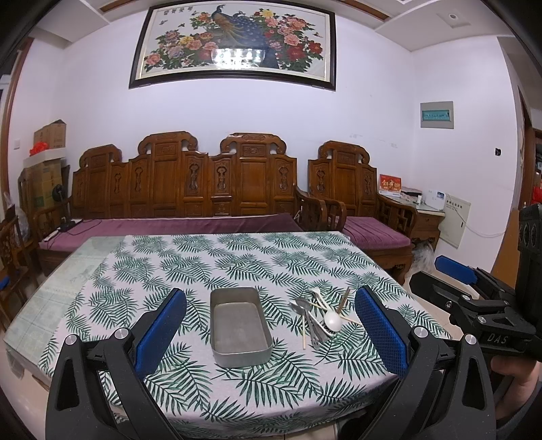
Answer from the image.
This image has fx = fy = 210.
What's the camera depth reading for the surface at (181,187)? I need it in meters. Approximately 1.50 meters.
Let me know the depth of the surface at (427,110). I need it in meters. Approximately 1.48 meters.
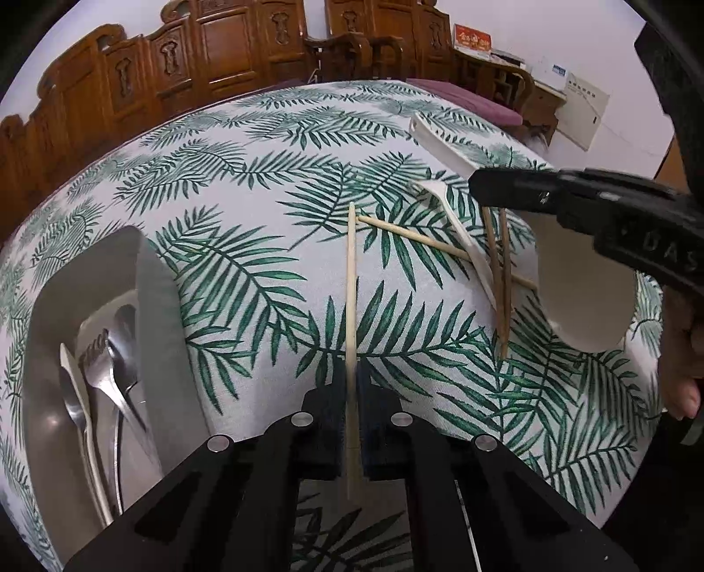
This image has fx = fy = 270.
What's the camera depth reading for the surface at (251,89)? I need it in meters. Approximately 0.83 meters.
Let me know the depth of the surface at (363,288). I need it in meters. Approximately 0.17 meters.
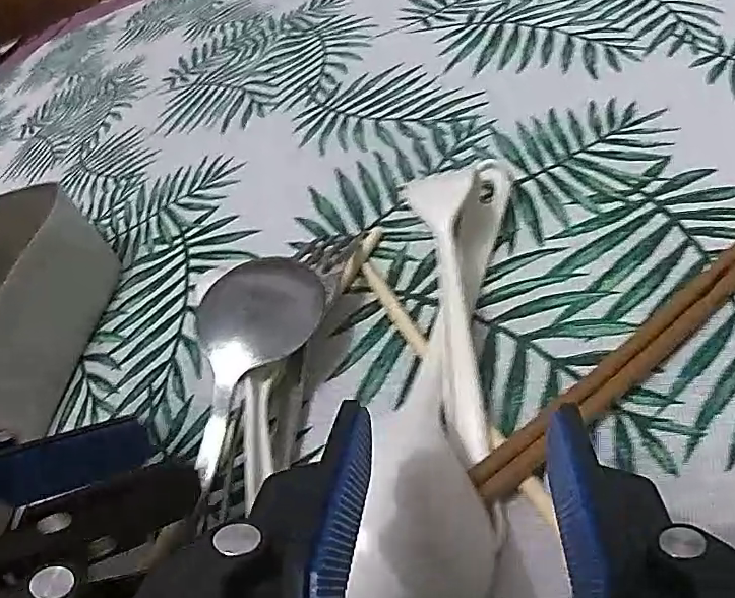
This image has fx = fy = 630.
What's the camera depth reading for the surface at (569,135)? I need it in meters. Approximately 0.25 meters.
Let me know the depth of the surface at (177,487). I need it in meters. Approximately 0.16 meters.
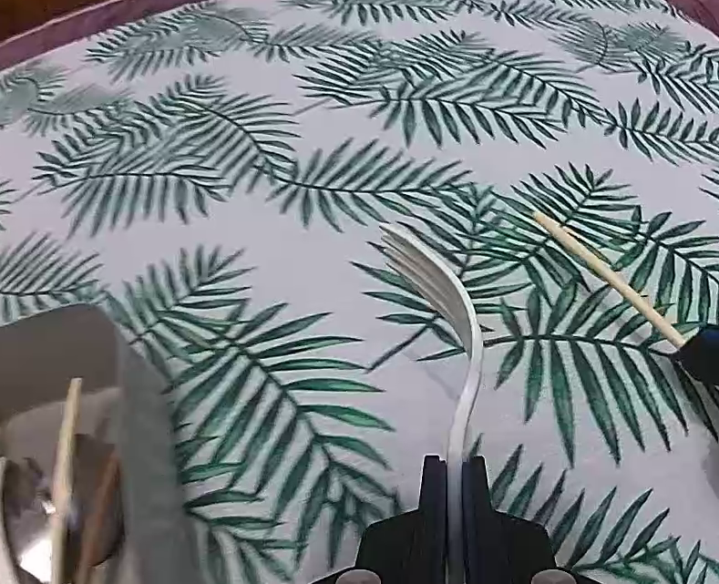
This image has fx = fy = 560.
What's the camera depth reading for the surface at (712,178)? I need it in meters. Approximately 0.30 meters.
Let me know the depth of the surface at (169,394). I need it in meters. Approximately 0.23 meters.
